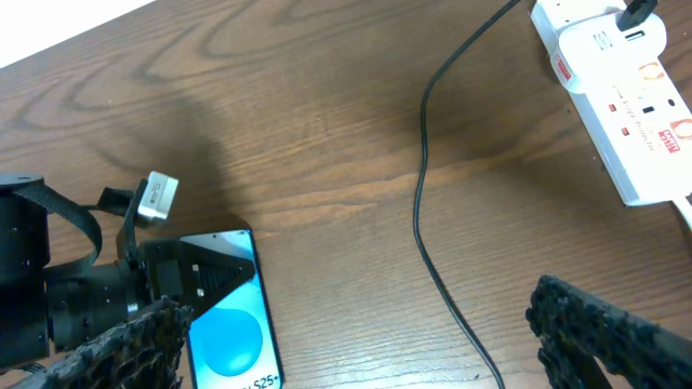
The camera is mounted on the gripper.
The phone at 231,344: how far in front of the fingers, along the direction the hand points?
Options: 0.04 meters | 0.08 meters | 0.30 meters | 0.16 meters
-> 0.16 meters
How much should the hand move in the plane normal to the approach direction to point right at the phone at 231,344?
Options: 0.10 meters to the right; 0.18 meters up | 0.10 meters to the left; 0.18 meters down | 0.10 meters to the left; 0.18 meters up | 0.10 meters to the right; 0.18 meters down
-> 0.10 meters to the left; 0.18 meters down
